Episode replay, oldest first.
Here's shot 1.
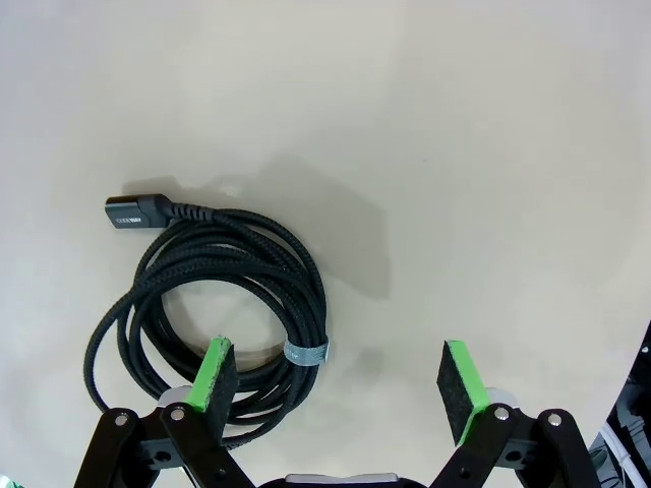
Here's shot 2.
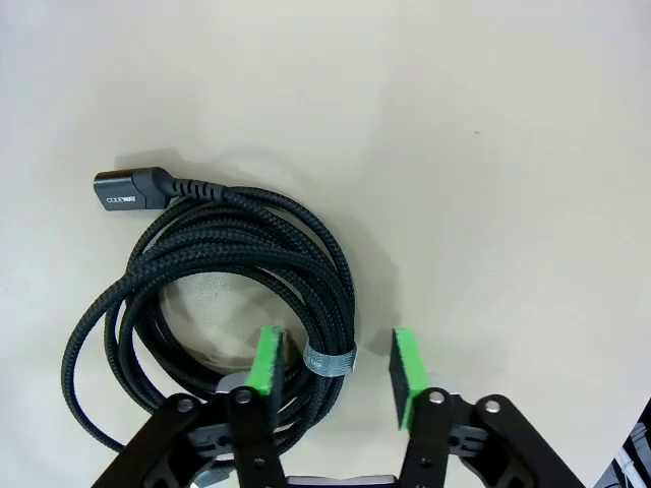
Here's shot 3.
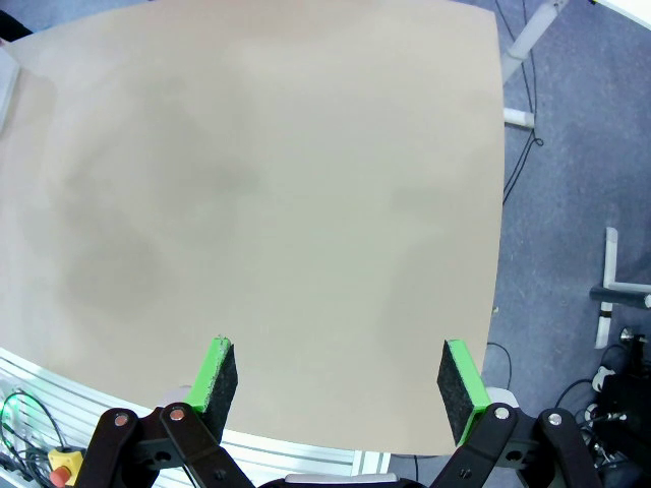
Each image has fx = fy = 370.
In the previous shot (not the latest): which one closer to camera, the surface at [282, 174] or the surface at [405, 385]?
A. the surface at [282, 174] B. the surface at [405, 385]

B

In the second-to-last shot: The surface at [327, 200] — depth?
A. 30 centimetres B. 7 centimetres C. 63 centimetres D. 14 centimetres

D

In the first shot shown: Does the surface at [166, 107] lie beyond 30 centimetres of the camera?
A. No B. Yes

A

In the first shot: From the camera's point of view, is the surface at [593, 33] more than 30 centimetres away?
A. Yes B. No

B

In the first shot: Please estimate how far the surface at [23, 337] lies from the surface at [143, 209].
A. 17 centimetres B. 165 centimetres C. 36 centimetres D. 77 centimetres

A

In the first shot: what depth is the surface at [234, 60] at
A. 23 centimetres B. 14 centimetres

B

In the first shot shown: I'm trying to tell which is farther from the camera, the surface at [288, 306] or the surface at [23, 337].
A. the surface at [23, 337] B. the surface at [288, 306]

A

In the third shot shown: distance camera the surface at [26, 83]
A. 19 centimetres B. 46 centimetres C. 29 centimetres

B

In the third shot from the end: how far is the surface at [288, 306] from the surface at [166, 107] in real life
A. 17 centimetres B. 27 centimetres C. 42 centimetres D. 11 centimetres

D

